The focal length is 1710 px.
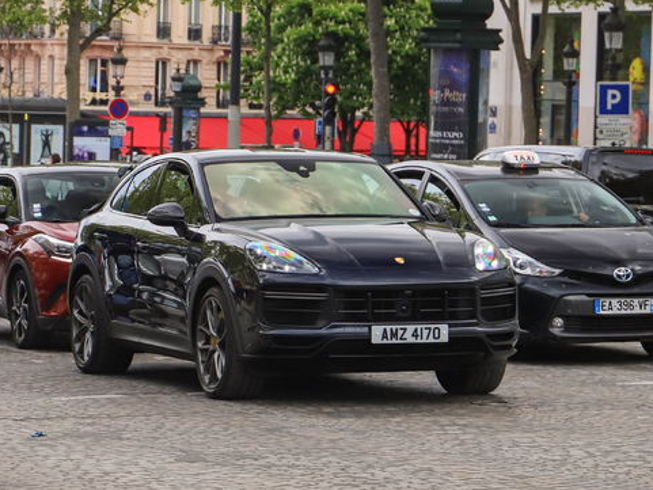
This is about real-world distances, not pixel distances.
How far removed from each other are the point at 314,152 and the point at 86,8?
3744 centimetres

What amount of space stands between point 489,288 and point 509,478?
2553 mm

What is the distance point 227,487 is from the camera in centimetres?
717

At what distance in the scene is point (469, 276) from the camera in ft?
32.1

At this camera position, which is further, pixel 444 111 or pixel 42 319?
pixel 444 111

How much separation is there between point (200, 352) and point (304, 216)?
1.06 m

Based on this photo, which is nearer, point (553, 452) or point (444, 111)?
point (553, 452)

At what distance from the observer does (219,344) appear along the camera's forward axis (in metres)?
10.0

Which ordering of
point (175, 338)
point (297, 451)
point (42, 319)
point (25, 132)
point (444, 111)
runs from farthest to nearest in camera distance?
point (25, 132) → point (444, 111) → point (42, 319) → point (175, 338) → point (297, 451)

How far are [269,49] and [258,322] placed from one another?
37781 mm

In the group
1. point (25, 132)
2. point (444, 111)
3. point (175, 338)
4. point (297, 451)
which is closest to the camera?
point (297, 451)

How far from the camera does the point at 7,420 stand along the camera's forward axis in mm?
9356

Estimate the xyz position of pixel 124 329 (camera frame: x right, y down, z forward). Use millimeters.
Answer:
(-1346, 560, 11405)

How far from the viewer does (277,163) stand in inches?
438

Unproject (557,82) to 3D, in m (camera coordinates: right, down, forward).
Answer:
(8.03, -5.67, 59.44)

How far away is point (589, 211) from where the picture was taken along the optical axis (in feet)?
45.8

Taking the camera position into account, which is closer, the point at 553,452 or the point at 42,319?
the point at 553,452

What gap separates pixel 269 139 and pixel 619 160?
29574 millimetres

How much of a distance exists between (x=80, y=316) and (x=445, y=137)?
2070 centimetres

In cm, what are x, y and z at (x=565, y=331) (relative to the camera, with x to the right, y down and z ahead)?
(176, 64, 1262)

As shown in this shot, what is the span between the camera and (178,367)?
12.6 metres

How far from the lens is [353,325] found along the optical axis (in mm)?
9565

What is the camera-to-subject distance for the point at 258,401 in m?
10.1
